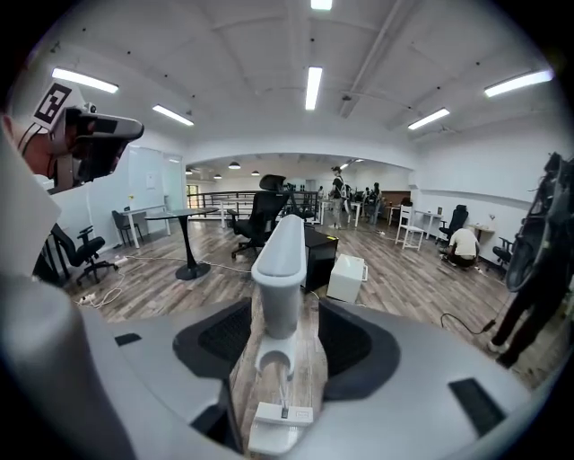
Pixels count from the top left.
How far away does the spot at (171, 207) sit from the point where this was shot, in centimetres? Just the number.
373.6
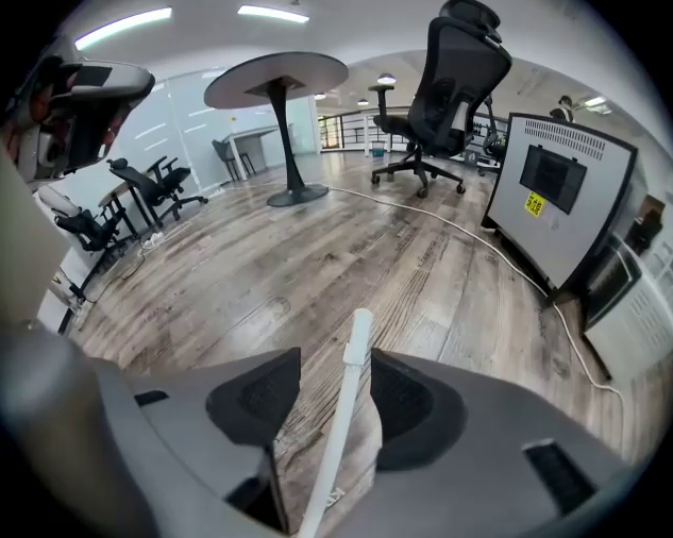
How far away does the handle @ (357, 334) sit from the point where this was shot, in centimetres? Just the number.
19.0
